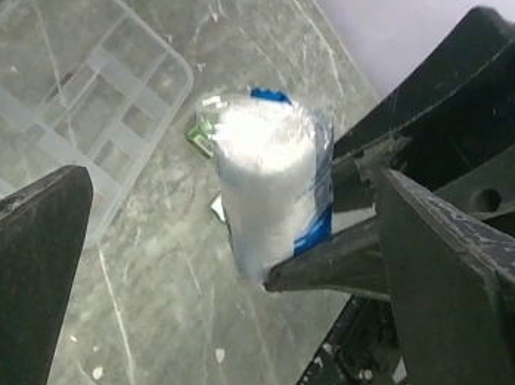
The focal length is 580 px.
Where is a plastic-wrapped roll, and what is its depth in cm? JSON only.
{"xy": [273, 145], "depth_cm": 16.2}
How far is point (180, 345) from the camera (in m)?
0.44
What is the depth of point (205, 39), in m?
0.59
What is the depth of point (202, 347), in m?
0.45
